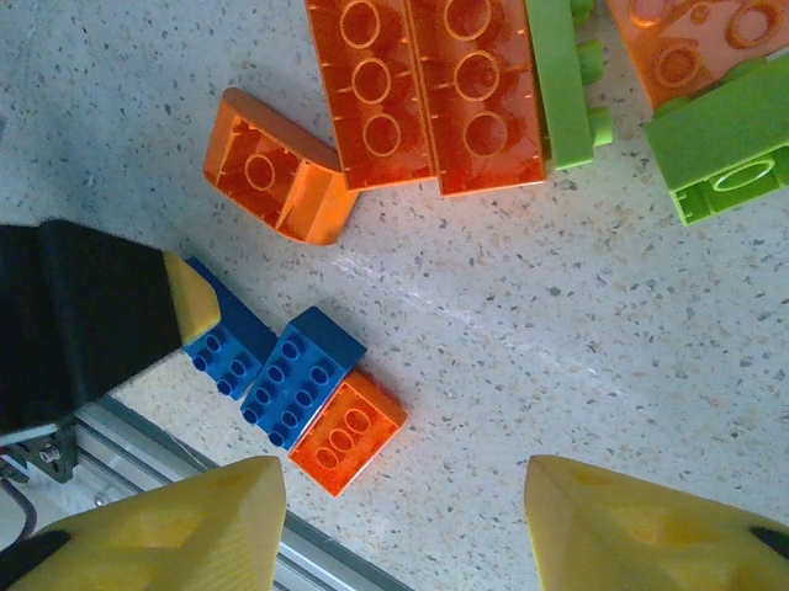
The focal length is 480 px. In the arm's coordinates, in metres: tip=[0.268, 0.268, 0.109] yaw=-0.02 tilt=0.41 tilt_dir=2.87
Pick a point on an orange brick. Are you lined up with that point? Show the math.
Orange brick: at (348, 431)
Spot straight below the gripper: (505, 306)
Error right in the image ≈ -0.066 m
Error up in the image ≈ -0.066 m
Image right, in the arm's axes = (cos(yaw), sin(yaw)) = (cos(-0.02), sin(-0.02)) = (1.000, -0.020)
Image up, in the arm's axes = (-sin(yaw), cos(yaw)) = (0.020, 1.000)
Move = error right × image right + error up × image up = -0.066 × (1.000, -0.020) + (-0.066) × (0.020, 1.000) = (-0.067, -0.065) m
Target = tip + move = (0.268, 0.268) + (-0.067, -0.065) = (0.201, 0.203) m
Length of the move = √((-0.067)² + (-0.065)²) = 0.093 m
Lined up (within 0.02 m)? 0.093 ≥ 0.02, so no
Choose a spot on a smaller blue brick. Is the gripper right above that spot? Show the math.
Smaller blue brick: at (226, 349)
Spot straight below the gripper: (505, 306)
Error right in the image ≈ -0.121 m
Error up in the image ≈ -0.030 m
Image right, in the arm's axes = (cos(yaw), sin(yaw)) = (cos(-0.02), sin(-0.02)) = (1.000, -0.020)
Image up, in the arm's axes = (-sin(yaw), cos(yaw)) = (0.020, 1.000)
Move = error right × image right + error up × image up = -0.121 × (1.000, -0.020) + (-0.030) × (0.020, 1.000) = (-0.122, -0.028) m
Target = tip + move = (0.268, 0.268) + (-0.122, -0.028) = (0.146, 0.240) m
Length of the move = √((-0.122)² + (-0.028)²) = 0.125 m
Lined up (within 0.02 m)? 0.125 ≥ 0.02, so no
